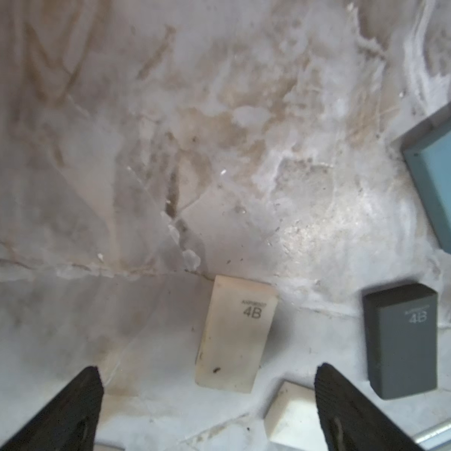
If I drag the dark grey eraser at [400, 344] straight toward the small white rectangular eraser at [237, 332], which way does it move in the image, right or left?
left
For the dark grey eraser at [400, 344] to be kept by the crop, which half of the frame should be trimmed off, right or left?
left
